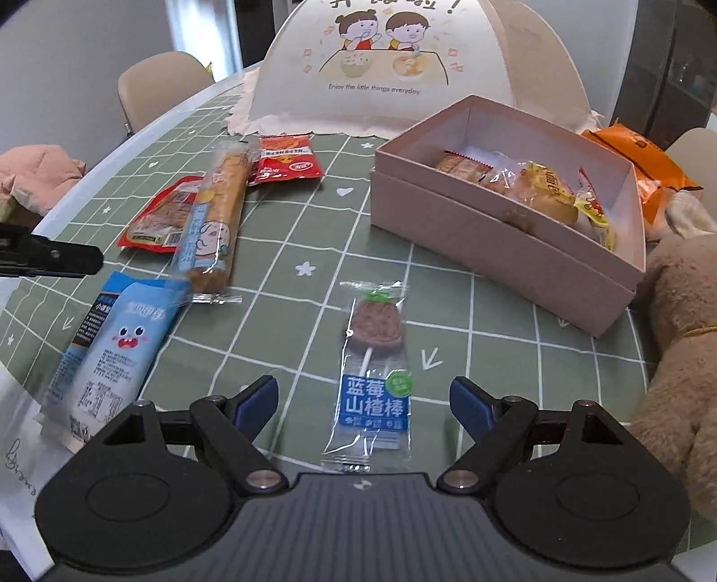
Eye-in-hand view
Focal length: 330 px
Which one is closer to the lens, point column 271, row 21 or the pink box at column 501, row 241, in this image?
That's the pink box at column 501, row 241.
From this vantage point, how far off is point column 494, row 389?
Somewhere near 180 mm.
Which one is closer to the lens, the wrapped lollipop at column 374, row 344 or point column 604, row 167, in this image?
It's the wrapped lollipop at column 374, row 344.
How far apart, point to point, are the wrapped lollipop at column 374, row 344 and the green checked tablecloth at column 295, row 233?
My estimate is 120 mm.
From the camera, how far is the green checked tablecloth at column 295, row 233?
Close to 263 mm.
